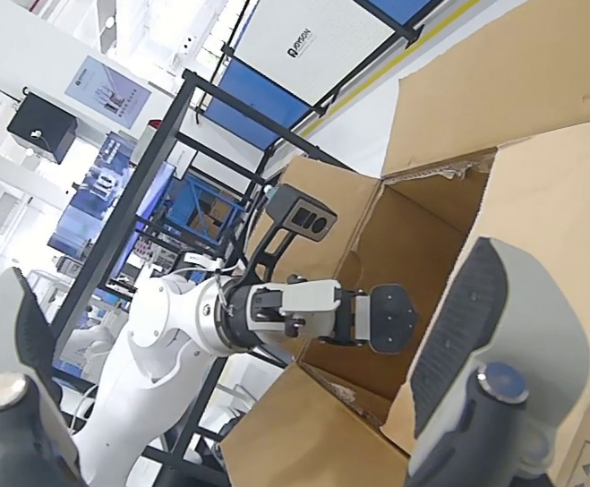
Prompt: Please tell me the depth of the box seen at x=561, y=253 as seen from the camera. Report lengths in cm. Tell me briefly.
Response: Its depth is about 26 cm.

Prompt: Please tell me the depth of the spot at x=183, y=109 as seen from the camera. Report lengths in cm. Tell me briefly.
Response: Its depth is about 100 cm.

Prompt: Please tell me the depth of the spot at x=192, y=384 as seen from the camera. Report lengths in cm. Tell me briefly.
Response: Its depth is about 43 cm.

